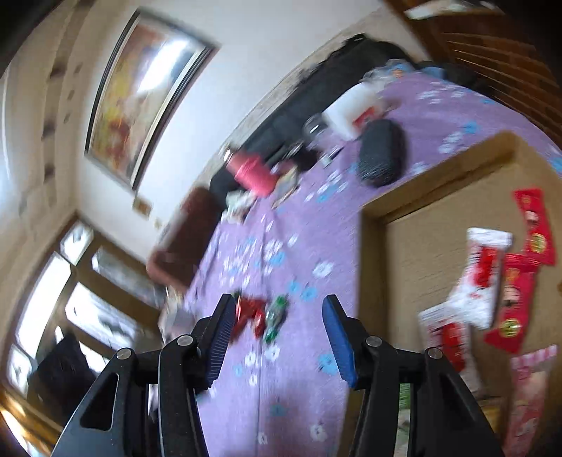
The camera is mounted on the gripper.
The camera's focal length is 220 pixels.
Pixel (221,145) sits 1.702 m from the camera.
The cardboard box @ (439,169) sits 0.156 m from the camera.
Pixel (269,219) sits 0.495 m from the camera.
